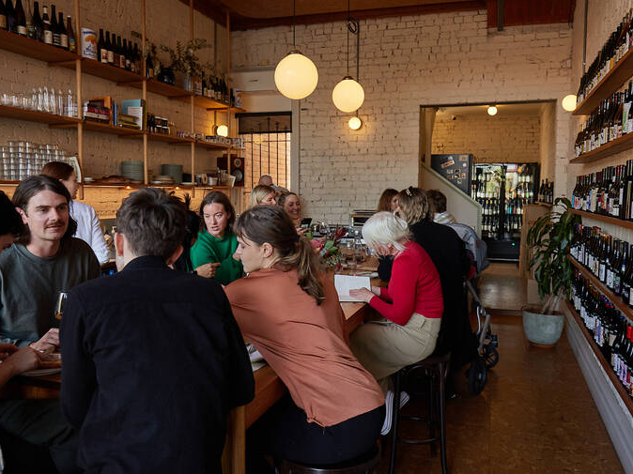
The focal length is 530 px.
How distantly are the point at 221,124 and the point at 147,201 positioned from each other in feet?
22.7

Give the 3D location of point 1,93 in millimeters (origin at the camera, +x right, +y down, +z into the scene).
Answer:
(-2855, -1302, 4720)

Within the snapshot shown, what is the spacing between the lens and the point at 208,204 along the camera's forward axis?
11.3 feet

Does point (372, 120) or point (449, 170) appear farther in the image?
point (449, 170)

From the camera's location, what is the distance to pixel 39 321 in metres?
2.18

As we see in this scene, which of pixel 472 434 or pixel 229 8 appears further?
pixel 229 8

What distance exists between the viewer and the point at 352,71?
8.00 m

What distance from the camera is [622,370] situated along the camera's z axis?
320cm

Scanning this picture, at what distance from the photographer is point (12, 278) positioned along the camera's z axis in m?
2.16

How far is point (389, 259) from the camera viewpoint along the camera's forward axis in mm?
3686

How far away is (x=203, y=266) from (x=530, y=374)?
2.99m

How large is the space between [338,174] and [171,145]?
2577mm

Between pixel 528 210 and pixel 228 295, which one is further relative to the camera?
pixel 528 210

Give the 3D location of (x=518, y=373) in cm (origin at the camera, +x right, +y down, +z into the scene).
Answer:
(172, 116, 451)

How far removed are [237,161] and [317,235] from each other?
3.47 meters

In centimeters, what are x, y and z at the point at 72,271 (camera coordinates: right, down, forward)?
(-110, 16, 235)

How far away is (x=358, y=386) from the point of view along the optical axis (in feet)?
6.57

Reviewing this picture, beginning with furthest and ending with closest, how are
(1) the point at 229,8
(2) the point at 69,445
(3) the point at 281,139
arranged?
(3) the point at 281,139, (1) the point at 229,8, (2) the point at 69,445

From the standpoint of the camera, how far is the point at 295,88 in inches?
190

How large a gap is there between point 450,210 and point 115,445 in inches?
341

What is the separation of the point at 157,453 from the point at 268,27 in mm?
8023

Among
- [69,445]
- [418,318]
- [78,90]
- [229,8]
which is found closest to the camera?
[69,445]

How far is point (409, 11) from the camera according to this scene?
7682 millimetres
